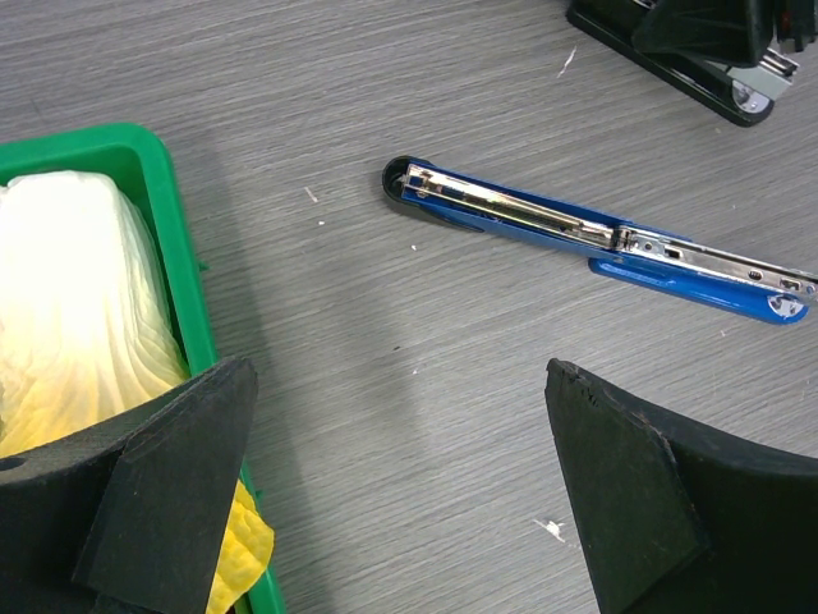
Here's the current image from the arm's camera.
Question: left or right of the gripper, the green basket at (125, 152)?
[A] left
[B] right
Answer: A

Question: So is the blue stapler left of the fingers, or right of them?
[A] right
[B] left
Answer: A

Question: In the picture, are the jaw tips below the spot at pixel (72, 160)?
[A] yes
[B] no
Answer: A

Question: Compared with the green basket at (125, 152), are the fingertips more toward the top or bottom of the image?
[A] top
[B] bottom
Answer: B

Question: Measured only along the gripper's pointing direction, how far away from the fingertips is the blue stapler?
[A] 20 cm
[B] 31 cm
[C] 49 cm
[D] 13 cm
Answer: D

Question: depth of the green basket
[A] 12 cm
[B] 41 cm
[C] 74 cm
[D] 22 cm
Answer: D

